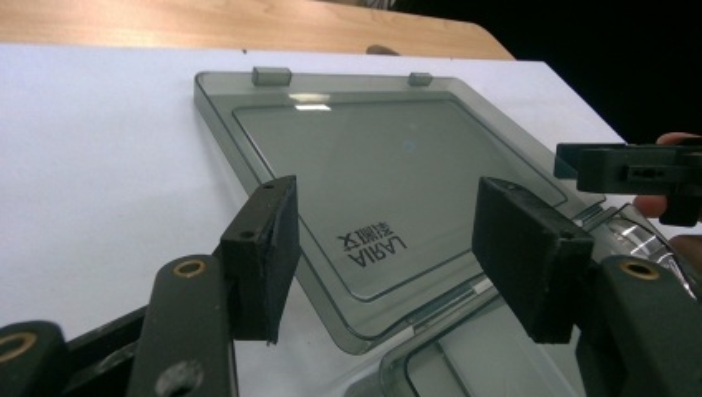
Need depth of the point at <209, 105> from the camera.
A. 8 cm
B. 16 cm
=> B
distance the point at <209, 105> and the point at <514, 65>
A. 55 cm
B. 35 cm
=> B
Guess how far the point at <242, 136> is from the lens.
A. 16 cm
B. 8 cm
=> A
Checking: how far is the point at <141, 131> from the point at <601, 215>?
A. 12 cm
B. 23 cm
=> B
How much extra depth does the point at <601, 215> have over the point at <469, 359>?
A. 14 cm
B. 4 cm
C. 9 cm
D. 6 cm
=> D
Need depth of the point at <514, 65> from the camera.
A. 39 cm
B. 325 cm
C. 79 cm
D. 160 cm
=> A
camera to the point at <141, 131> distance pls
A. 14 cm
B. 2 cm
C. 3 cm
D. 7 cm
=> A
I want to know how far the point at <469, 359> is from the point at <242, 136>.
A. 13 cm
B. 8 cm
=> A
